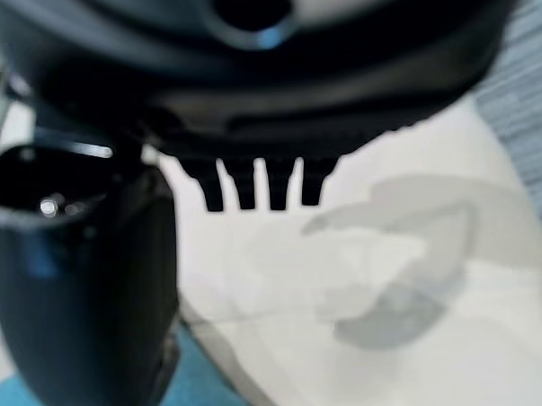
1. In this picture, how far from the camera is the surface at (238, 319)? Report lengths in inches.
13.0 in
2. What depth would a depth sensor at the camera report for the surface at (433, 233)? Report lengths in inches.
9.2 in
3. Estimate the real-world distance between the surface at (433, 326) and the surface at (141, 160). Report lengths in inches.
9.7 in
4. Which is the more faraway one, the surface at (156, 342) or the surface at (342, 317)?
The surface at (342, 317)
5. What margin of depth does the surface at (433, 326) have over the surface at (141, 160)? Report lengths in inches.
5.7 in
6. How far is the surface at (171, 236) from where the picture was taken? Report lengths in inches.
3.4 in
